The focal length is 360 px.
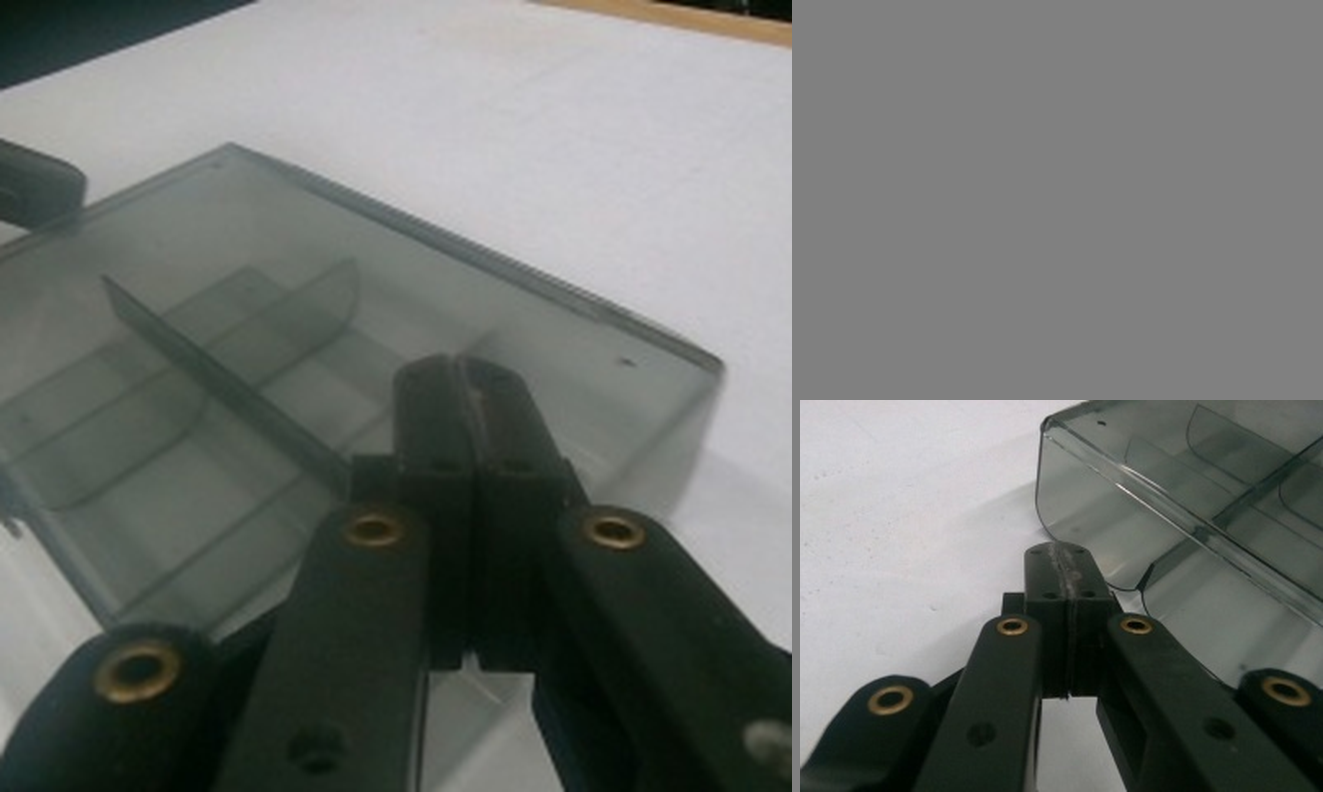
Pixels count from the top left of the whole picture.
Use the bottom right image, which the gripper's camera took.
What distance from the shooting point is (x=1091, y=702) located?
11.8 cm

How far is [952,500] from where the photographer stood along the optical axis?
6.57 inches

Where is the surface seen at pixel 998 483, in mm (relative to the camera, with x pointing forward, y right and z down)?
(179, -32, -57)

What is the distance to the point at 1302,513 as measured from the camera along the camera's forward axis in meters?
0.199

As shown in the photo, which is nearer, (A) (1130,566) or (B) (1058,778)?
(B) (1058,778)

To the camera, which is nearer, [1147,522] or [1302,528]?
[1147,522]

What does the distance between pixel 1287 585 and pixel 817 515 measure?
17.8cm

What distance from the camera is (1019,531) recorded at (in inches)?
6.35

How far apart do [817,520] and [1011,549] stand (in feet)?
0.282

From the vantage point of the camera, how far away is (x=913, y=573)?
13.8cm

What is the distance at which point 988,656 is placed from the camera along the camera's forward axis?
2.64 inches

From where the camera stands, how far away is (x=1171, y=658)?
69 millimetres

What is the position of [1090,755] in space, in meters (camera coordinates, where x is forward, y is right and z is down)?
(0.109, 0.009, 0.049)

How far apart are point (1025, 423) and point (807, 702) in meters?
0.190

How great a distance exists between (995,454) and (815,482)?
0.297ft

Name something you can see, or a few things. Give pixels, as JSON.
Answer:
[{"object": "box", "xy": [1230, 523]}]

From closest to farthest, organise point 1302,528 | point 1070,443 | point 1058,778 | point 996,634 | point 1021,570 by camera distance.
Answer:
point 996,634 → point 1058,778 → point 1070,443 → point 1021,570 → point 1302,528

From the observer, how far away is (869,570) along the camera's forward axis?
0.444ft
